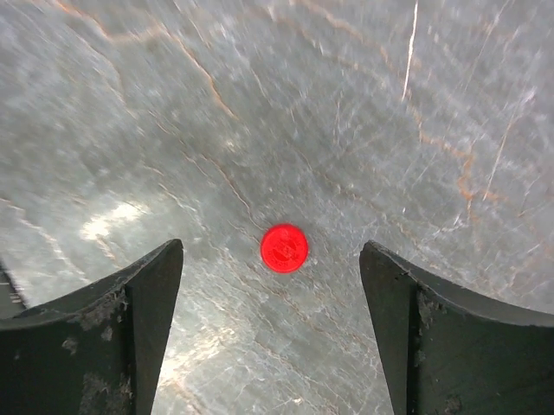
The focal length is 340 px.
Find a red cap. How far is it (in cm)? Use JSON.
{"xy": [284, 248], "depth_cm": 21.9}
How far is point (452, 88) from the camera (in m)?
0.233
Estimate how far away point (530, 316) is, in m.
0.069
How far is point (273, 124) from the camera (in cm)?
23.0
